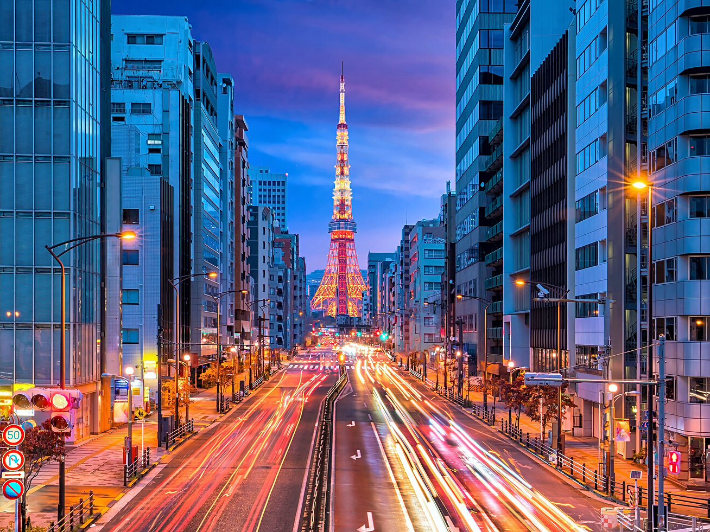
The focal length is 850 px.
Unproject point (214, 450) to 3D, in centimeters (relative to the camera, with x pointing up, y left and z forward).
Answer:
(-1082, 823, 4961)

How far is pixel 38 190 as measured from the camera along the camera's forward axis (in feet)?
169

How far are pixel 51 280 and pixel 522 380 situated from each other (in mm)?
31783

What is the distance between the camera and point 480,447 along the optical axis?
52.4m

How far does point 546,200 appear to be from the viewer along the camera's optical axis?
72429mm

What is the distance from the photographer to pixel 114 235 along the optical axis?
1227 inches

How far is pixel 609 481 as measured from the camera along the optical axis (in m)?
37.3

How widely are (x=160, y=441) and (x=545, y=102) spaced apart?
142ft

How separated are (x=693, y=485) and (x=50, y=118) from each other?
41.4 meters

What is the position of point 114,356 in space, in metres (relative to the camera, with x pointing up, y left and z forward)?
(-6.47, 17.17, 60.23)

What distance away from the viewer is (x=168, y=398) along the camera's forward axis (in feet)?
228

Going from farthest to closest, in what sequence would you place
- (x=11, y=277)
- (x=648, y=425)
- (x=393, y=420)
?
(x=393, y=420) → (x=11, y=277) → (x=648, y=425)

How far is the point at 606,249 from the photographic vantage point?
54642mm

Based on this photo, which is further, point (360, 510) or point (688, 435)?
point (688, 435)

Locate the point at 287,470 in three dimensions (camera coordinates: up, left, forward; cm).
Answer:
(-1021, 337, 4220)

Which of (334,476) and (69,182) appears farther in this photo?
(69,182)

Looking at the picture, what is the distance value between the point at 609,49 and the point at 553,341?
2456 centimetres

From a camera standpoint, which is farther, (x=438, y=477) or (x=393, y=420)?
(x=393, y=420)

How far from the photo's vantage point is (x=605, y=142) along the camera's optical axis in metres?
54.4

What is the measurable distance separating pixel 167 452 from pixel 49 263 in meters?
13.7

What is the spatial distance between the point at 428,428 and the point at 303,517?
107ft

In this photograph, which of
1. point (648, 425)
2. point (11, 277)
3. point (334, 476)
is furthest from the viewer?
point (11, 277)

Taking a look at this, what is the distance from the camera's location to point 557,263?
2694 inches
